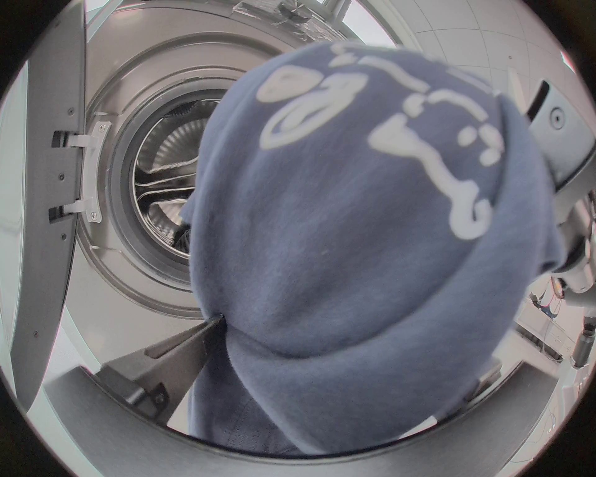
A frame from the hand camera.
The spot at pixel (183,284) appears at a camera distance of twenty-two centimetres.
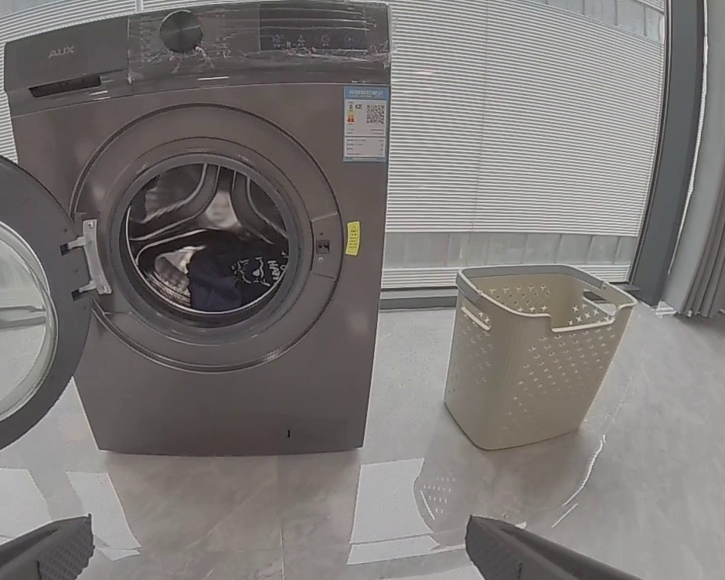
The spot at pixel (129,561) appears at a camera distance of fifty-two centimetres.
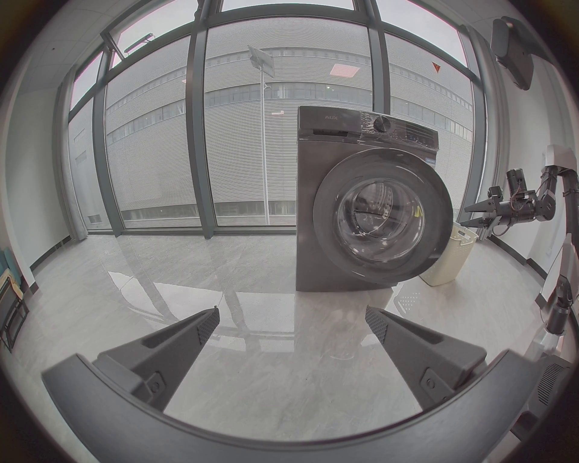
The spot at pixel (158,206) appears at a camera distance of one hundred thirty-six centimetres.
